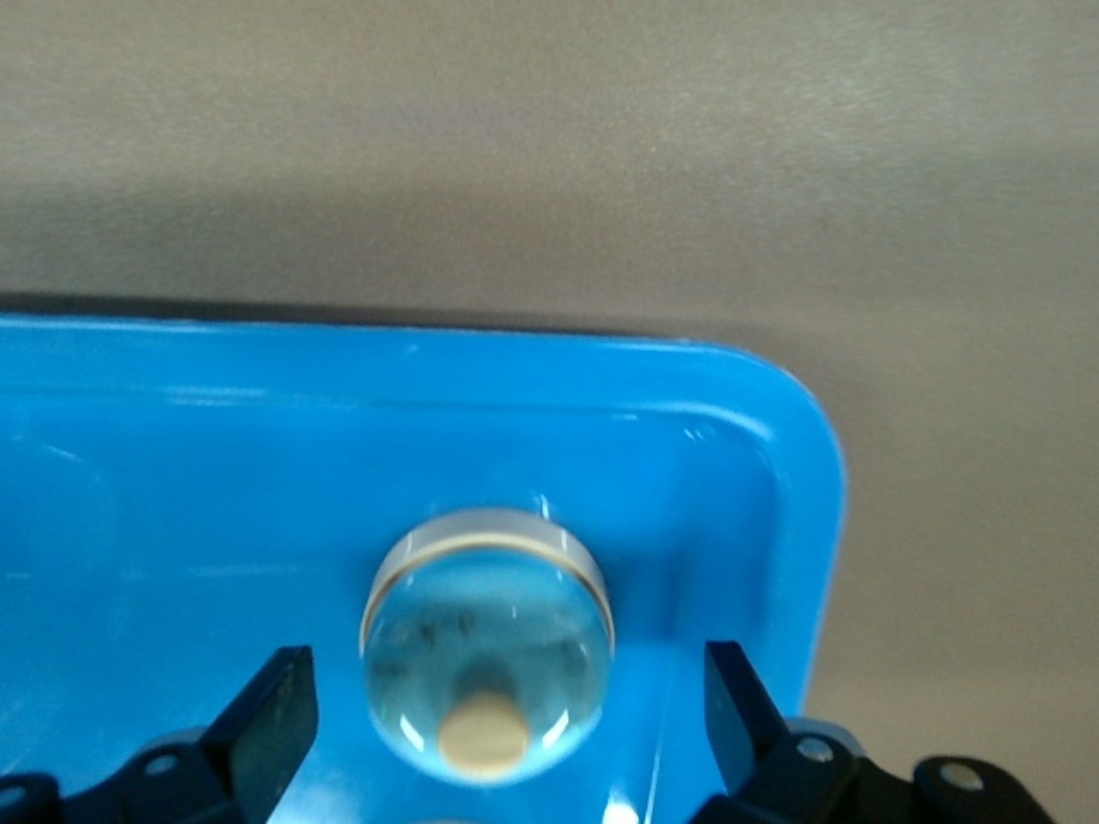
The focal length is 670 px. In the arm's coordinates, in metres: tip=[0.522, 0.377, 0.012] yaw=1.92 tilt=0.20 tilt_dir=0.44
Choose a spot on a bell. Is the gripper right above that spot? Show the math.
Bell: pixel (490, 644)
Spot straight below the gripper: (509, 656)
Offset right in the image ≈ -0.002 m
Offset up in the image ≈ 0.017 m
Image right, in the arm's axes = (cos(yaw), sin(yaw)) = (cos(1.92), sin(1.92)) = (-0.342, 0.940)
Image up, in the arm's axes = (-sin(yaw), cos(yaw)) = (-0.940, -0.342)
Move = offset right * image right + offset up * image up = -0.002 * (-0.342, 0.940) + 0.017 * (-0.940, -0.342) = (-0.015, -0.008) m
Goal = tip + move = (0.522, 0.377) + (-0.015, -0.008) = (0.507, 0.369) m
Distance to move = sqrt((-0.015)^2 + (-0.008)^2) = 0.017 m
Lined up (within 0.02 m)? 0.017 < 0.02, so yes
